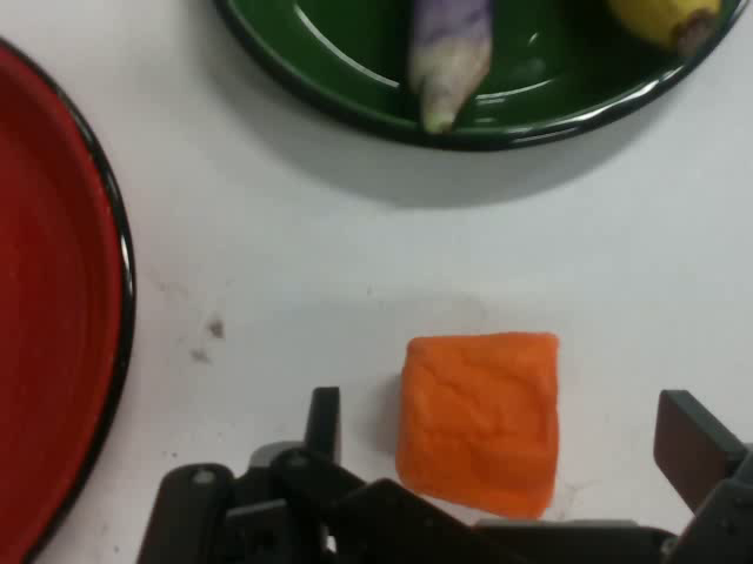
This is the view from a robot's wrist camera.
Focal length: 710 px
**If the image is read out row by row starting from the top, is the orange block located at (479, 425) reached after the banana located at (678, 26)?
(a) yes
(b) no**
a

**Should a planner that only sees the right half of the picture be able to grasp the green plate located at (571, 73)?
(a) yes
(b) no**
a

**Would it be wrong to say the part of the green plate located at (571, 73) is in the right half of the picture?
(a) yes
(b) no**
b

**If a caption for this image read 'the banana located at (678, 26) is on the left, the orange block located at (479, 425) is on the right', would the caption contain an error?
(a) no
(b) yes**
b

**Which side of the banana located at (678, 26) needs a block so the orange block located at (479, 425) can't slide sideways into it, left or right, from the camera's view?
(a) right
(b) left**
b

